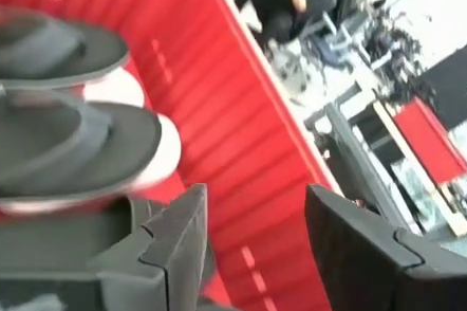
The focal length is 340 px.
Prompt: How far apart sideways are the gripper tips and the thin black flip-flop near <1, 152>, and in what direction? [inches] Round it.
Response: 8 inches left or so.

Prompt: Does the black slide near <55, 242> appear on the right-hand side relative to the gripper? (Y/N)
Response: N

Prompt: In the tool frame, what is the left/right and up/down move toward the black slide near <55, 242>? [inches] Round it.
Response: The gripper should go 6 inches left and 6 inches down.

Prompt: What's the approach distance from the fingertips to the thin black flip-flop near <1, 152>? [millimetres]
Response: Around 174 millimetres forward.

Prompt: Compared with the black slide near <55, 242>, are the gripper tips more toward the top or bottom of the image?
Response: The gripper tips are nearer the top of the image than the black slide near <55, 242>.

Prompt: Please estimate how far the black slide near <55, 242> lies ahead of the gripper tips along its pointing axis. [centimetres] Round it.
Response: Looks like 16 centimetres.

